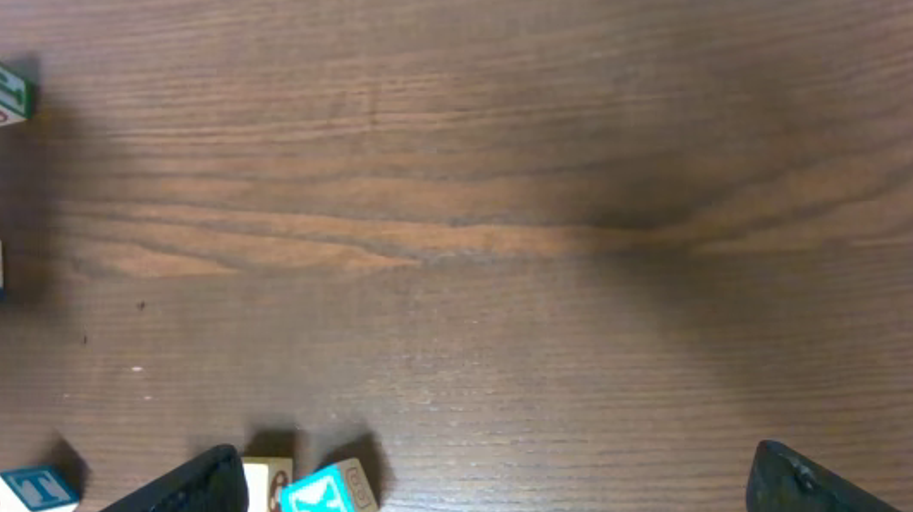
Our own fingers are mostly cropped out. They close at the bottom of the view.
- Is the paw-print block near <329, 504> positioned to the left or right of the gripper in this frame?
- I'm going with left.
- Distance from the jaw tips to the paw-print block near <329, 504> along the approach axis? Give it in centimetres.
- The paw-print block near <329, 504> is 11.2 centimetres ahead.
